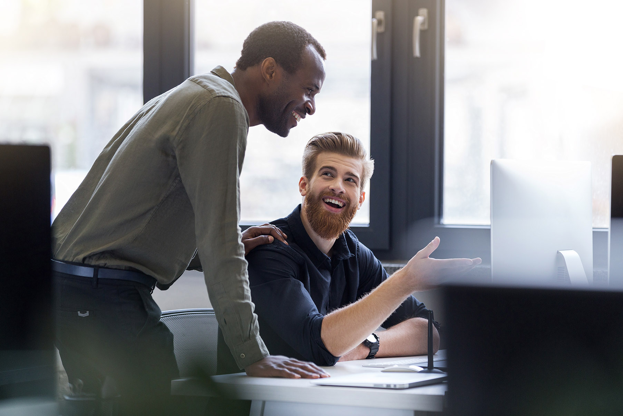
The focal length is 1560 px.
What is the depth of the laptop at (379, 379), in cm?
300.8
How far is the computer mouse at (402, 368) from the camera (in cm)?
313.6
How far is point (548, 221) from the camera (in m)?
3.363
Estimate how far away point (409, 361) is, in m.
3.290
